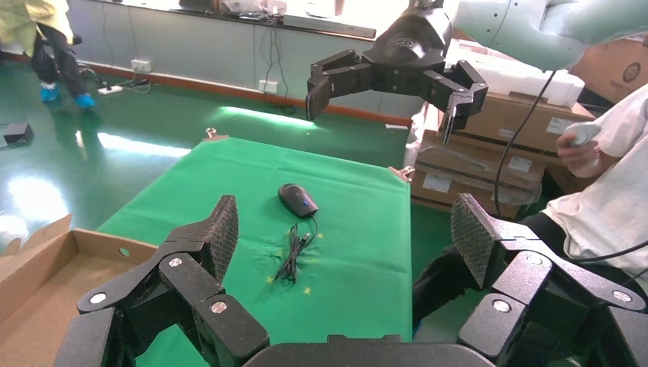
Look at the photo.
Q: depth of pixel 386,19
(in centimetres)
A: 294 cm.
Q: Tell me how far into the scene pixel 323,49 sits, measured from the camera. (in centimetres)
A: 296 cm.
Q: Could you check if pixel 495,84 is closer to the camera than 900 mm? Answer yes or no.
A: No.
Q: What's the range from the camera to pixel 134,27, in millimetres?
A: 3197 mm.
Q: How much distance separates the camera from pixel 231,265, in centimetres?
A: 59 cm.
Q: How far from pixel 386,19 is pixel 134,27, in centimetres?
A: 241 cm.
